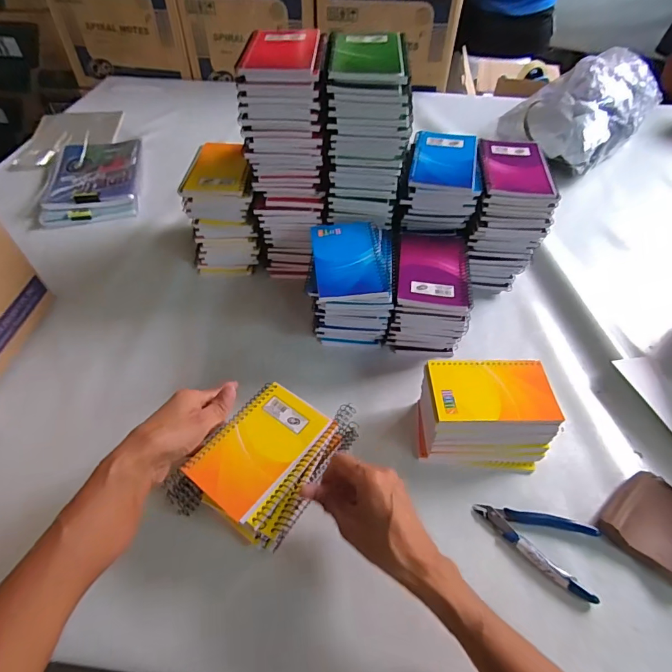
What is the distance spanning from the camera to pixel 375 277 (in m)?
0.49

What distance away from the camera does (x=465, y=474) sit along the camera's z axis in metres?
0.46

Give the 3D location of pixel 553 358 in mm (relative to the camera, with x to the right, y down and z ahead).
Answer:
(299, 34, 574)

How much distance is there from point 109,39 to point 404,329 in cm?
124.1

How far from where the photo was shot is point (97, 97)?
1.13 meters

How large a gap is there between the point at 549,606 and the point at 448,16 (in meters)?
1.21

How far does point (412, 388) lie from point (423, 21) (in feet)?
3.19

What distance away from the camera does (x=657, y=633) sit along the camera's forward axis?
1.200 feet

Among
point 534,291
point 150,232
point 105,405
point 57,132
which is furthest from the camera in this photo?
point 57,132

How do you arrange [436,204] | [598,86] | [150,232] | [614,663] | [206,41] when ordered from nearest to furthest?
[614,663]
[436,204]
[150,232]
[598,86]
[206,41]

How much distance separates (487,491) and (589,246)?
55.6 centimetres

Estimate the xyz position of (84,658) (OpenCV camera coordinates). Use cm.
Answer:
(-21.1, 27.2, 32.9)

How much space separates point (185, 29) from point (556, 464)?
1322 mm

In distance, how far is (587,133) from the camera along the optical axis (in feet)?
2.78

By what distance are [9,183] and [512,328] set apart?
953mm

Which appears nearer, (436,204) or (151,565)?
(151,565)

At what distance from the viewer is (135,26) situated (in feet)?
3.74

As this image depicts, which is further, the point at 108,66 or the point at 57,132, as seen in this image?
the point at 108,66

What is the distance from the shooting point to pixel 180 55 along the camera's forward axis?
1182 millimetres

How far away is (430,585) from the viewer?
296mm

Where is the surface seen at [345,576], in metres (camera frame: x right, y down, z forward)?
(0.010, 0.235, 0.389)

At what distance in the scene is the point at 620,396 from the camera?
518 millimetres
